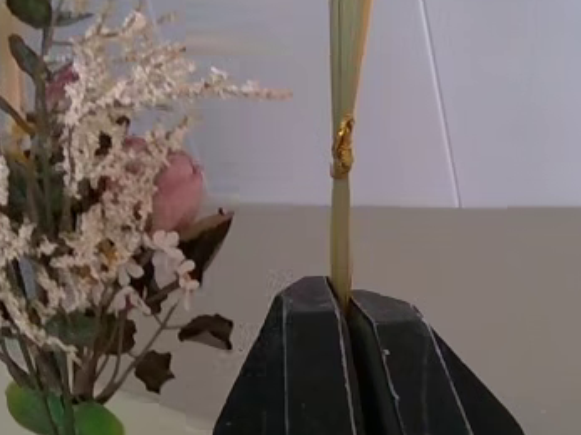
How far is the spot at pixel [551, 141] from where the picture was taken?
The spot at pixel [551, 141] has a depth from the camera of 24.7 inches.
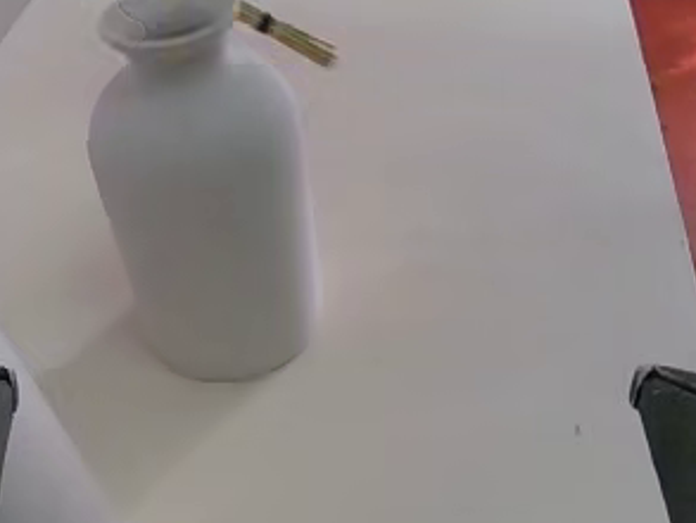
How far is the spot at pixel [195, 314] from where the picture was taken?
The spot at pixel [195, 314] has a depth from the camera of 13.5 inches.
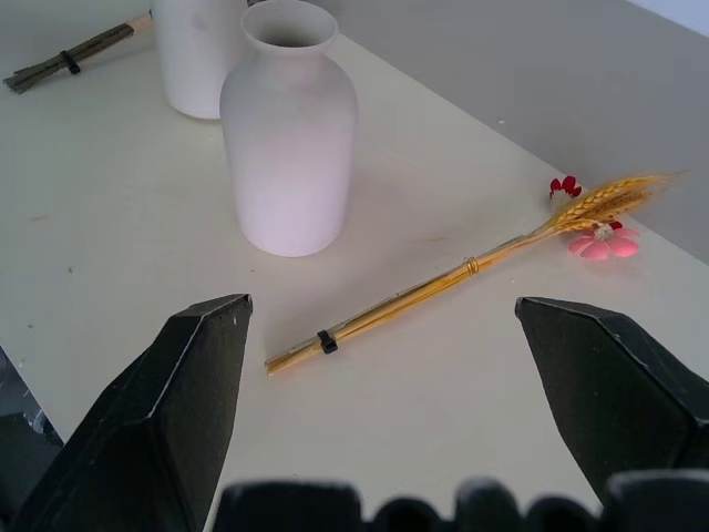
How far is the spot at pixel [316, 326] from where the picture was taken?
The spot at pixel [316, 326] has a depth from the camera of 10.9 inches.
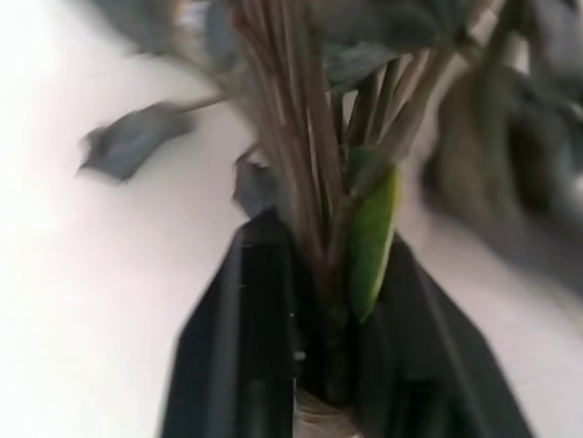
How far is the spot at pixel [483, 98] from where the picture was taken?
The spot at pixel [483, 98] has a depth from the camera of 4.0 inches.
